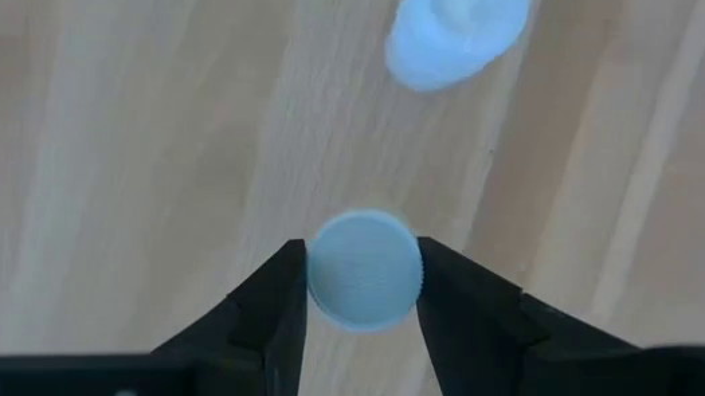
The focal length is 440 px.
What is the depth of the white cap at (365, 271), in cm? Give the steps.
True size ≈ 2.7 cm
Opposite edges: (365, 210), (365, 332)
Apparent size = 332 - 210 = 122 px
Distance from the camera = focal length * true size / apparent size = 440 * 2.7 / 122 = 9.7 cm
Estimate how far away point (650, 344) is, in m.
0.219
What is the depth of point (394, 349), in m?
0.184
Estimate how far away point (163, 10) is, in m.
0.181
